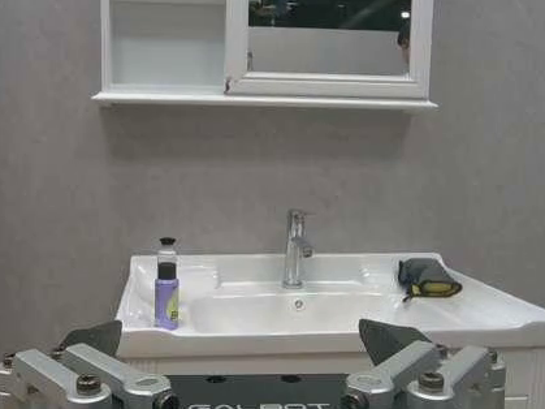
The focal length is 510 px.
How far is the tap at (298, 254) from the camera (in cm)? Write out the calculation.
Actual span ≈ 19.3 cm
Edges: (296, 287), (302, 211)
Span in the image = sqrt((302 - 296)^2 + (287 - 211)^2) = 76 px
Depth = focal length * actual span / span in the image = 510 * 19.3 / 76 = 129.5 cm
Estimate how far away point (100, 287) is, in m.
1.307
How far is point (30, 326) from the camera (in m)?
1.312
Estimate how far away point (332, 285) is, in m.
1.292
